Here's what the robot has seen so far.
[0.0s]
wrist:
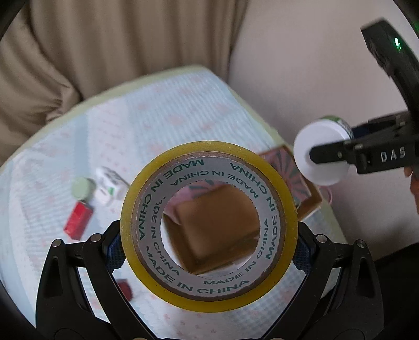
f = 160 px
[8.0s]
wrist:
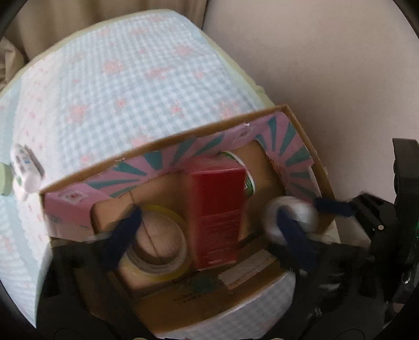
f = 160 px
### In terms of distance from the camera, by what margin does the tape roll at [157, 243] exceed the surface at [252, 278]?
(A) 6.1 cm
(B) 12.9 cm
A

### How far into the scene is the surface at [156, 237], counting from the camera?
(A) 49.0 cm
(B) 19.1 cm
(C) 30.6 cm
B

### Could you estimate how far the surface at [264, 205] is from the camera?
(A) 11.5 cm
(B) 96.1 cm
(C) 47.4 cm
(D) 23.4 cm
D

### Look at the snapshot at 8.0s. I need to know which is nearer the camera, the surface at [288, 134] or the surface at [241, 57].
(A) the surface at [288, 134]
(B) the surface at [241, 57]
A

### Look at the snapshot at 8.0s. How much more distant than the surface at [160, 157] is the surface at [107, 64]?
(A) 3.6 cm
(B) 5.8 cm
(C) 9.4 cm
C

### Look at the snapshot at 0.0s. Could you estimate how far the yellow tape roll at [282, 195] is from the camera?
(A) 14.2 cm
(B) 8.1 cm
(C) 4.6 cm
B

